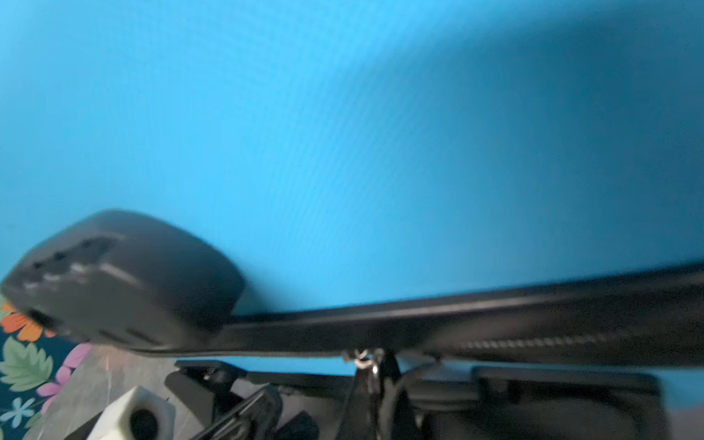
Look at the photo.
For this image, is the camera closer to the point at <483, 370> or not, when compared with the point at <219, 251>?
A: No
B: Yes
A
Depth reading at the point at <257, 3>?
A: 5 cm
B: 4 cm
B
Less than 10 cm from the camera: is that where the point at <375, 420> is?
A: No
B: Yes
B
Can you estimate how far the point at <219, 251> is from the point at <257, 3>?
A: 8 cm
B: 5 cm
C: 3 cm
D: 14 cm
B
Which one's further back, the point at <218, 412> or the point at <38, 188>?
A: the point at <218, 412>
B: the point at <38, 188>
A
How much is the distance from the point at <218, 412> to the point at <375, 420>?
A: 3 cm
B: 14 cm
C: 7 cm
B
